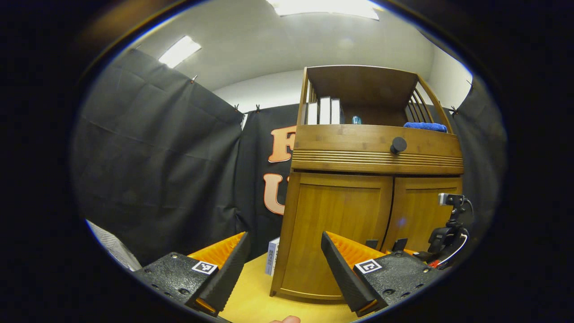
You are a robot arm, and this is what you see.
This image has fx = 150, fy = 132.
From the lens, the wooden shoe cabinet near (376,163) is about 30.6 centimeters away.
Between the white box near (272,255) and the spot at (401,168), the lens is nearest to the spot at (401,168).
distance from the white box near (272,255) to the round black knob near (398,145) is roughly 68.8 centimeters
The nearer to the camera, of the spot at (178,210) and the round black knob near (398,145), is the round black knob near (398,145).
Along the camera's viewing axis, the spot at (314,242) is 32.1 centimeters out.
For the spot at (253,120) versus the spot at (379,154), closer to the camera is the spot at (379,154).
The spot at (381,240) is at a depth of 25.5 centimeters.
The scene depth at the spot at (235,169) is 112.4 centimeters.
